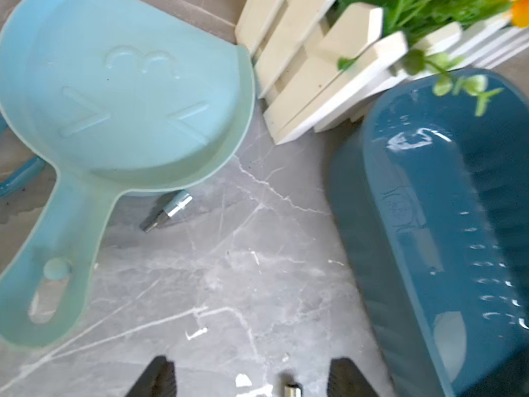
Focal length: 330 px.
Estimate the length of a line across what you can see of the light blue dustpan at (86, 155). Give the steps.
Physical span: about 20.2 cm
Endpoints: (0, 334), (158, 10)
Span in the image = sqrt((158 - 0)^2 + (334 - 10)^2) = 360 px
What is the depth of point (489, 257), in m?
0.284
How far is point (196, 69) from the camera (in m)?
0.235
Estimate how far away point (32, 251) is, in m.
0.151
